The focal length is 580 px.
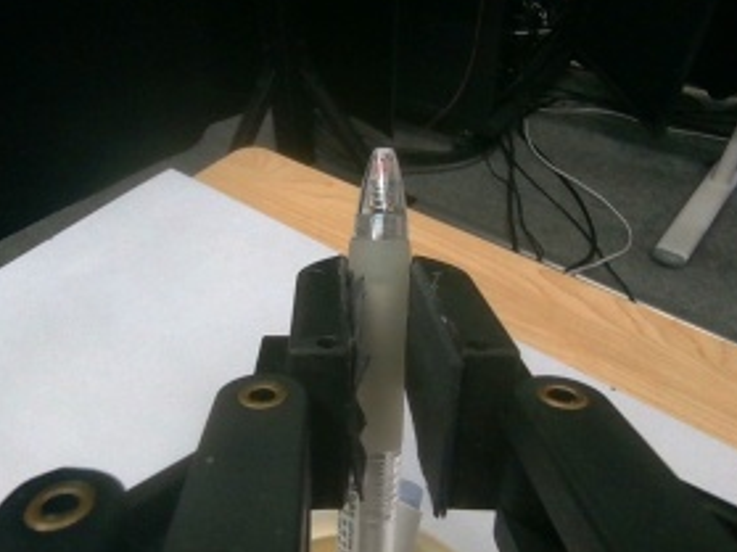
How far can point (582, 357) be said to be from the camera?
38.1 centimetres

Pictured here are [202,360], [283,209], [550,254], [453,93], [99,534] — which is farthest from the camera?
[453,93]

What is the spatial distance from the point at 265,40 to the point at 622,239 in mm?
976

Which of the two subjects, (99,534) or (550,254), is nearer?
(99,534)

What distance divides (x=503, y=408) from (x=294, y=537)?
0.036 metres

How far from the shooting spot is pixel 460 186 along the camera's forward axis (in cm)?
157.8

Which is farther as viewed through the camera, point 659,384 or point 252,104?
point 252,104

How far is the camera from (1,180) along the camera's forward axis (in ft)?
2.422

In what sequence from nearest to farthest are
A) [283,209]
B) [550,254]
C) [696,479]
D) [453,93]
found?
[696,479]
[283,209]
[550,254]
[453,93]

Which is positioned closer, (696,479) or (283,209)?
(696,479)

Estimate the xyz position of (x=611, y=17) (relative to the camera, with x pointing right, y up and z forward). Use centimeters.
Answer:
(69.0, 74.1, 169.6)

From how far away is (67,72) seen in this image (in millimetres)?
809

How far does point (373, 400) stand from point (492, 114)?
1617 mm

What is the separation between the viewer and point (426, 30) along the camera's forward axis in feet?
4.618

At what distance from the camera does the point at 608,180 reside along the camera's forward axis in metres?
1.575

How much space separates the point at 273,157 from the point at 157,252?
0.583 ft

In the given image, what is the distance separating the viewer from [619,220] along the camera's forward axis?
1.460 m

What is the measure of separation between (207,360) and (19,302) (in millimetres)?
156

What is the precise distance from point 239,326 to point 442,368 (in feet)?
1.015

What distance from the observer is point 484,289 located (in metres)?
0.426

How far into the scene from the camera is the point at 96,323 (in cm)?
37.3

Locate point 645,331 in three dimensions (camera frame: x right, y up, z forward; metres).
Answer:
(0.183, -0.037, 0.397)

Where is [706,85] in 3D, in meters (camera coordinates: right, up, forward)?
(0.953, 0.539, 1.702)
